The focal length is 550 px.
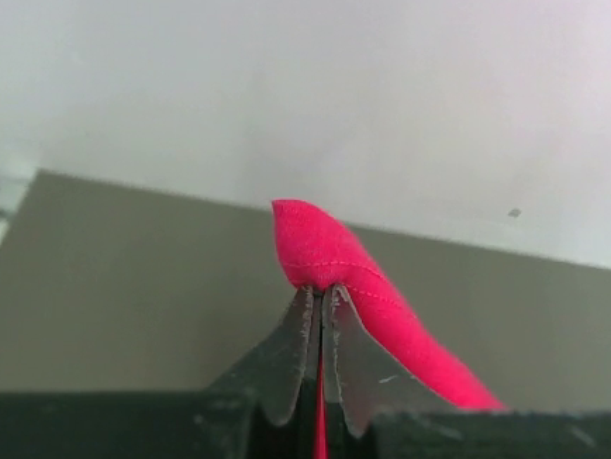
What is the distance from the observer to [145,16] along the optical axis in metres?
0.241

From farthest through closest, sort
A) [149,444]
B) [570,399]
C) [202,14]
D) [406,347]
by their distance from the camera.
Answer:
[570,399]
[202,14]
[406,347]
[149,444]

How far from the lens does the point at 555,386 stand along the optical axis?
0.972 feet

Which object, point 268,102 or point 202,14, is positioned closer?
point 202,14

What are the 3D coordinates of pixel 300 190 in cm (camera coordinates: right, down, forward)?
(-0.3, -2.3, 32.8)

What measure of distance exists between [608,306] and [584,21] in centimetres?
18.9

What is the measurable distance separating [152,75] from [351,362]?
0.718 ft

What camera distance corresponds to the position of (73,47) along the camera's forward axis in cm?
26.3

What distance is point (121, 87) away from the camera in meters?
0.280

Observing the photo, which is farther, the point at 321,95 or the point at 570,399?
the point at 570,399

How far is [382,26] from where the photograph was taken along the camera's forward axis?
22.6 cm

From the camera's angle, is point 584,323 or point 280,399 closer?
point 280,399

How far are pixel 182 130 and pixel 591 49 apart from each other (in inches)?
7.93

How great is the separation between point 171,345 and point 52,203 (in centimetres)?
12.1

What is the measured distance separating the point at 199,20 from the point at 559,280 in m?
0.255

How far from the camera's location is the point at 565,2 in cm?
20.5

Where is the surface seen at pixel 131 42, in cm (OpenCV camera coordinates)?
(-8.0, -8.6, 25.5)

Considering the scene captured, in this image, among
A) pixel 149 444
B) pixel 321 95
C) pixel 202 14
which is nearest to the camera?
pixel 149 444

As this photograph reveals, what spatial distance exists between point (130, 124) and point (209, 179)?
0.182 ft

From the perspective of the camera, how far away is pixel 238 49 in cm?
24.9

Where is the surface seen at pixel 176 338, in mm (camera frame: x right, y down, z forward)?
(-69, 58, 295)

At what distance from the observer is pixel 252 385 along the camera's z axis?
0.082 meters

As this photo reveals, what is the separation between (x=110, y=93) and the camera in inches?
11.21
